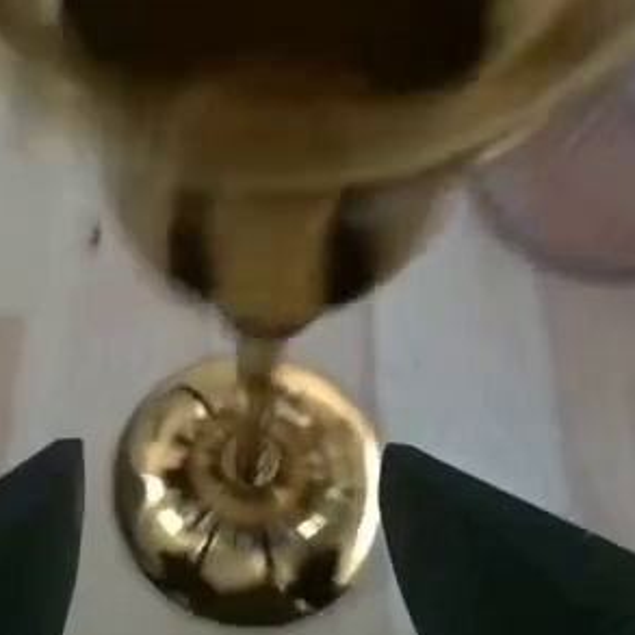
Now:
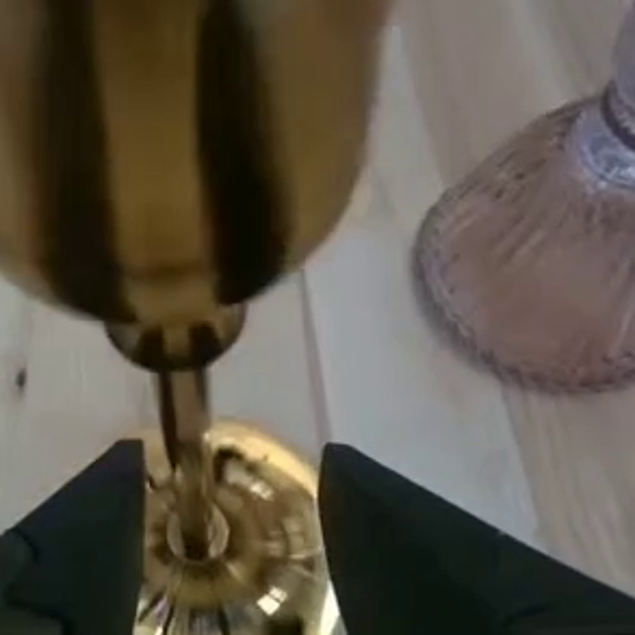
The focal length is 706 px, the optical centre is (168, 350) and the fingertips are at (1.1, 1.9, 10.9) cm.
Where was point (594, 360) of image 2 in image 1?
[630, 251]
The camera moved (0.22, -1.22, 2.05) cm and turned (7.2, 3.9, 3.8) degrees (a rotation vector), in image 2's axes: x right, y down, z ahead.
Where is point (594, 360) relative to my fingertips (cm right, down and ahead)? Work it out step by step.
In image 1: (630, 251)
Lens distortion: small
With the camera's turn undone = (630, 251) rotated by (-7.2, -3.9, -3.8) degrees = (555, 315)
Parallax in y = 315 - 360 = -45 px
Pixels from centre = 315 - 350 = -35 px
Depth = (focal length * move down - pixels from centre * move ahead) / parallax = (706 * (-1.22) - (-35) * 2.05) / (-45) = (-861.32 - (-71.75)) / (-45) = -789.57 / (-45) = 17.5 cm
Right of the camera = (x - centre x) * depth / focal length = (594 - 168) * 17.5 / 706 = 10.6 cm
Down from the camera = (y - centre y) * depth / focal length = (360 - 350) * 17.5 / 706 = 0.2 cm
Offset = (right, down, depth) - fingertips = (10.6, 0.2, 17.5) - (1.1, 1.9, 10.9) = (9.5, -1.7, 6.6) cm
Between the fingers? no
